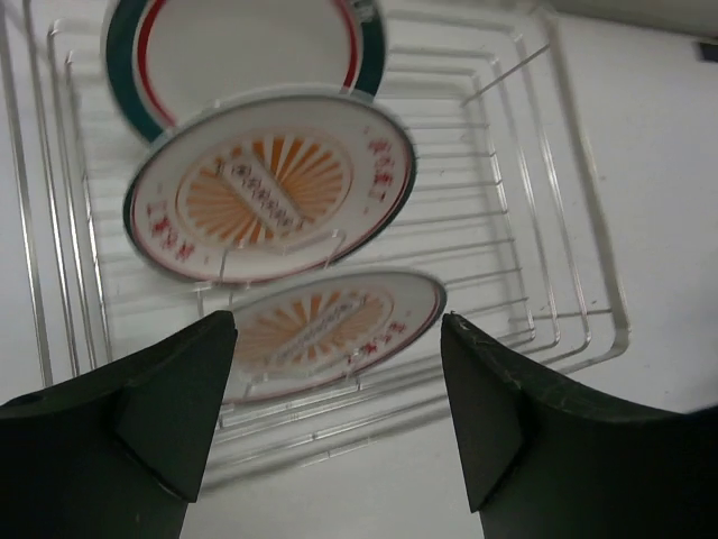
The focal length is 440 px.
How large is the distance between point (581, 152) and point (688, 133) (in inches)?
9.12

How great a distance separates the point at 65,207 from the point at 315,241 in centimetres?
18.1

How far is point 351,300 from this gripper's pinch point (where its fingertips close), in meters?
0.10

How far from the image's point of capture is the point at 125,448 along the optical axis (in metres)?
0.08

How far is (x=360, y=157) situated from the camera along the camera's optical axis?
10.64 inches

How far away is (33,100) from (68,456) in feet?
1.15

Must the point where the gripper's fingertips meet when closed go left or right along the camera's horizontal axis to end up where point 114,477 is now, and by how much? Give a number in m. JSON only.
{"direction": "left", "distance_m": 0.037}

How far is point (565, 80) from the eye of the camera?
1.739ft

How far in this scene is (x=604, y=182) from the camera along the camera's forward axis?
0.54 meters

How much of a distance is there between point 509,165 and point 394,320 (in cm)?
28.4

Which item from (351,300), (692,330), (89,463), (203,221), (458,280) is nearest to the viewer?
(89,463)

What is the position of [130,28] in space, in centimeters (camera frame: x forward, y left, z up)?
(23.6, 11.9, 13.3)

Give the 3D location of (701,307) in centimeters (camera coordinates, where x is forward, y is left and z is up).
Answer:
(57.6, -46.4, -4.4)

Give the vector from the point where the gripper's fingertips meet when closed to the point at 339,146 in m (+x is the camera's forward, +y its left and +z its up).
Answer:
(0.106, 0.001, 0.090)

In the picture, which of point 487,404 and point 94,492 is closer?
point 94,492

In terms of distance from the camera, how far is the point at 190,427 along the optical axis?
0.368ft

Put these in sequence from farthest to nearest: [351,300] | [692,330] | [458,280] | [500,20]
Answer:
1. [692,330]
2. [500,20]
3. [458,280]
4. [351,300]

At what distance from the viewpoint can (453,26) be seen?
18.95 inches

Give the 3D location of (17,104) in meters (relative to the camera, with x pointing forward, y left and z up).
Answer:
(0.312, 0.239, 0.121)

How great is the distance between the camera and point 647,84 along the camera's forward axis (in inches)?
23.77

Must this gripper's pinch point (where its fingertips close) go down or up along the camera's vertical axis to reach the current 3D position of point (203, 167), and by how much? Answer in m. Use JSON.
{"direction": "up", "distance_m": 0.074}

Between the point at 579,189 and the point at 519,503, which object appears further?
the point at 579,189

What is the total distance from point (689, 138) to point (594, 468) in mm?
756

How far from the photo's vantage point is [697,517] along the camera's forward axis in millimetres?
43

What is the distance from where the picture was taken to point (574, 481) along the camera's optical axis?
6.0 cm

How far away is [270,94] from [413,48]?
1.037 ft
